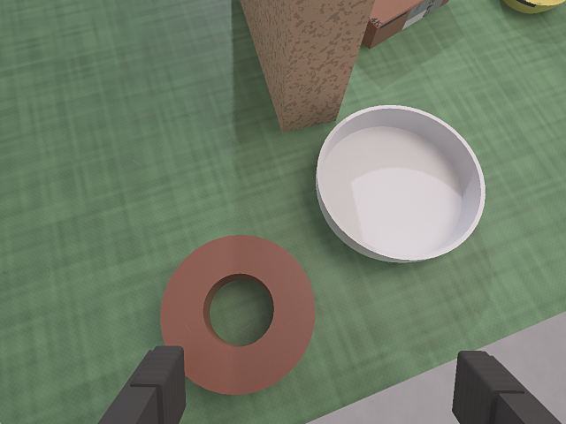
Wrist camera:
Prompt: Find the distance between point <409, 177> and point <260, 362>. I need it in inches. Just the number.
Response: 5.0

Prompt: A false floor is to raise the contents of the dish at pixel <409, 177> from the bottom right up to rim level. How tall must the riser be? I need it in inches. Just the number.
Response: 0.6

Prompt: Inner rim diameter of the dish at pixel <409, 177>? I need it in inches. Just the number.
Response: 3.3

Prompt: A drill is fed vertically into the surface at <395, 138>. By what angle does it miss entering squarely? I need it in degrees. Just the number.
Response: 0

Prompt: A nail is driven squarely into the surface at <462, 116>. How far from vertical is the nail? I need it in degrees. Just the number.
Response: 0

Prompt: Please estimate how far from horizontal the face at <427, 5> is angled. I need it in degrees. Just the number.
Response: 90

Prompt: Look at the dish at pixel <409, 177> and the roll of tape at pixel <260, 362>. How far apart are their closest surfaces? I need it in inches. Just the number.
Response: 1.0

